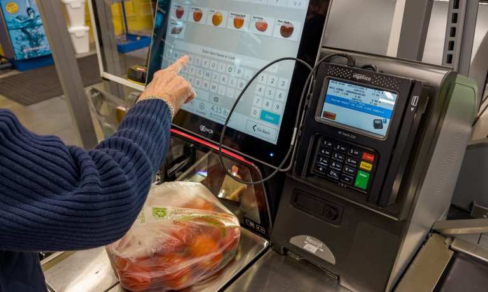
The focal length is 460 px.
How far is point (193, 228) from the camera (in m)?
0.757
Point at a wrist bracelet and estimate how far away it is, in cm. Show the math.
Pixel: (162, 99)
Edges: (140, 99), (174, 108)
Apparent size = sqrt((174 - 140)^2 + (108 - 99)^2) = 35 px
Real size ≈ 5.4 cm
Depth = focal length * real size / apparent size = 460 * 5.4 / 35 = 71.0 cm
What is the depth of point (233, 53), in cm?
78.8
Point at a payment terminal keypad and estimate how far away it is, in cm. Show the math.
Pixel: (345, 164)
Edges: (316, 152), (373, 175)
Apparent size = sqrt((373 - 316)^2 + (175 - 152)^2) = 61 px
Real size ≈ 8.7 cm
Depth = focal length * real size / apparent size = 460 * 8.7 / 61 = 65.6 cm
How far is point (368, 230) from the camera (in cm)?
68.0
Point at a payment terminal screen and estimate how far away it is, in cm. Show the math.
Pixel: (359, 106)
Edges: (325, 98), (392, 115)
Apparent size = sqrt((392 - 325)^2 + (115 - 98)^2) = 69 px
Real size ≈ 9.5 cm
Depth = focal length * real size / apparent size = 460 * 9.5 / 69 = 63.3 cm
